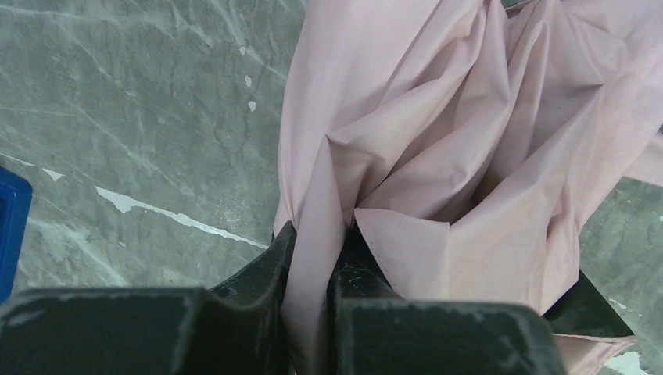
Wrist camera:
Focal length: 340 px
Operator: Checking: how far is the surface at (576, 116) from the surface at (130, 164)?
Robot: Approximately 19.7 cm.
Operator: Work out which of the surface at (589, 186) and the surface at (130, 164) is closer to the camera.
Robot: The surface at (589, 186).
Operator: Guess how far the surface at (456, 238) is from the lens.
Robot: The depth is 9.9 cm.
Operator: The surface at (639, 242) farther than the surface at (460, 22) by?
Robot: The gap is 4.2 cm.
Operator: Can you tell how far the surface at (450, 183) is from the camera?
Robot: I'd say 12.2 cm.
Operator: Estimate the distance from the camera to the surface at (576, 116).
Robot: 11.7 cm from the camera.
